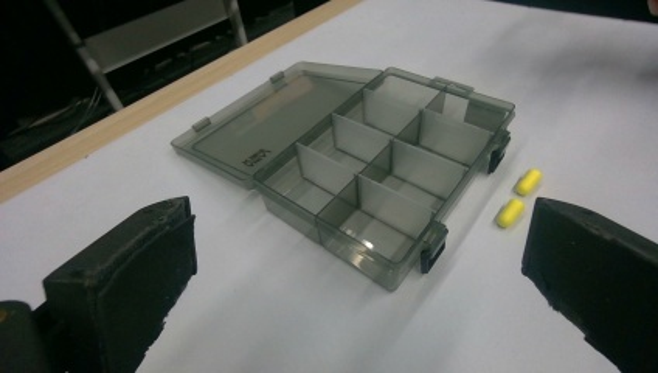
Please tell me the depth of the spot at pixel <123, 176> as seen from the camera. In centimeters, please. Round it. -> 33 cm
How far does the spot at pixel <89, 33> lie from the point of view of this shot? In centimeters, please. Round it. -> 135 cm
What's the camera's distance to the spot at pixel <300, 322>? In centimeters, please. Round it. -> 22 cm
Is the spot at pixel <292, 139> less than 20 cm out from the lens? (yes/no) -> no
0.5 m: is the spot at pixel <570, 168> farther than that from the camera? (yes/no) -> no
